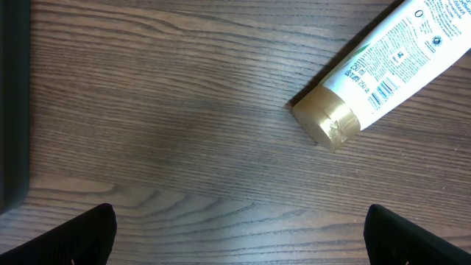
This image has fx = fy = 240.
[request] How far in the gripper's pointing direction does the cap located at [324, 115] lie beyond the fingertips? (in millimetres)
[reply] Approx. 90 millimetres.
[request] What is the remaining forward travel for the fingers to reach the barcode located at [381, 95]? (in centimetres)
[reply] 9.4 centimetres in the pointing direction.
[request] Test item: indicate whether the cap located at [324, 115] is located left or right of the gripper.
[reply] Right!
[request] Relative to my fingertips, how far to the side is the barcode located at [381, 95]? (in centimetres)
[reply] About 10.4 centimetres to the right.
